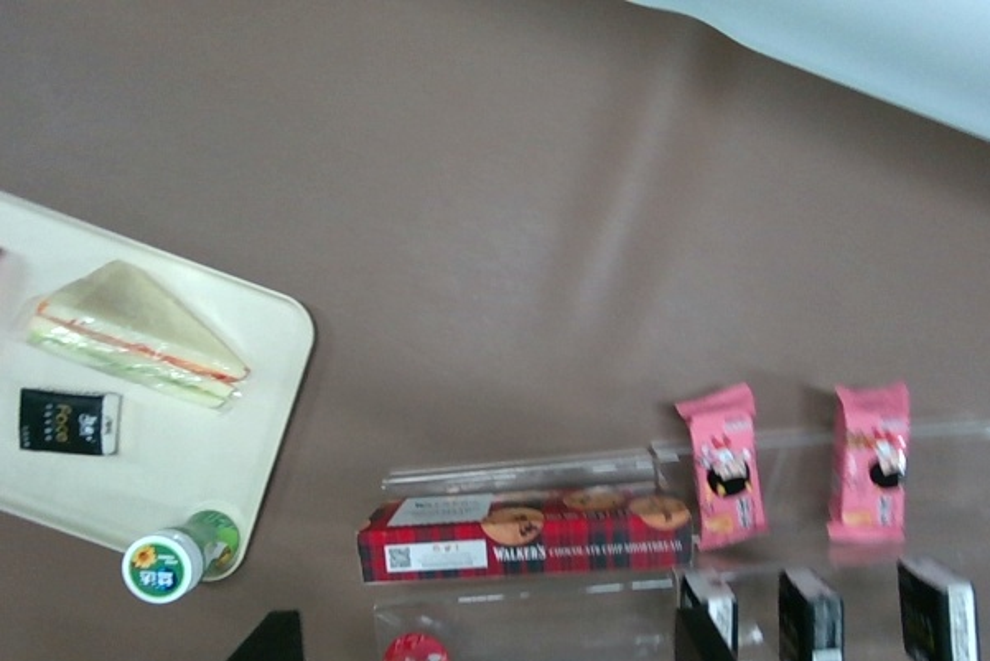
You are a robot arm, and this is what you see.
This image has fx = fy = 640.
how far is the hand from the red biscuit box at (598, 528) at the finger tips
A. 12 in B. 6 in
A
How far is the fingertip position from the pink snack packet at (719, 419)?
A. 15 in B. 32 in
A
